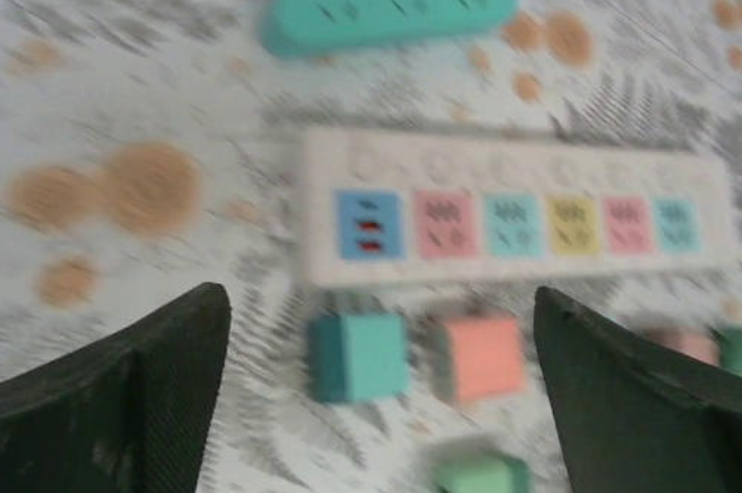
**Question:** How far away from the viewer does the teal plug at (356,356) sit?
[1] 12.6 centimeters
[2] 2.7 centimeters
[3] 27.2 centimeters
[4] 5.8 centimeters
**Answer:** 3

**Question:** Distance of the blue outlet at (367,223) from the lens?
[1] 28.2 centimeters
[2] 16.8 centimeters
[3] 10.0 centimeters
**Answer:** 1

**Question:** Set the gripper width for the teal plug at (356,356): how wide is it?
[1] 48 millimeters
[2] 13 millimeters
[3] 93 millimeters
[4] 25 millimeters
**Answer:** 1

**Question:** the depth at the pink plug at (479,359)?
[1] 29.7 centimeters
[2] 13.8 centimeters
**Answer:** 1

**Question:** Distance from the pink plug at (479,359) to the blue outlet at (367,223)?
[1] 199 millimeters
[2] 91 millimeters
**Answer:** 2

